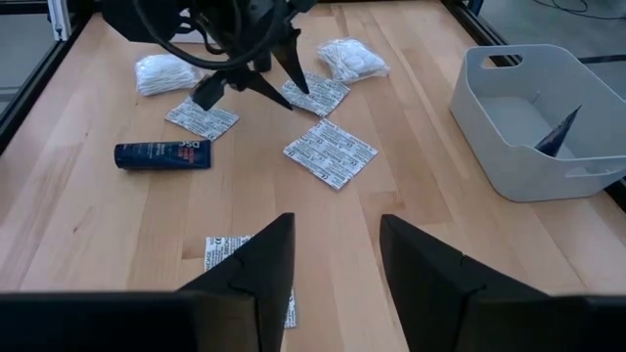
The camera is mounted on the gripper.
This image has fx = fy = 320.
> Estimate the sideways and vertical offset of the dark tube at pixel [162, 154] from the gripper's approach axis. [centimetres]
18.1 cm left, 5.1 cm down
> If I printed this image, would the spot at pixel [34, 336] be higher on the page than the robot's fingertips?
no
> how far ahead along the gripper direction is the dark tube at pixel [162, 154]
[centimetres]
around 25.4 cm
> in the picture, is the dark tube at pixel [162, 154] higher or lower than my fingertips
higher
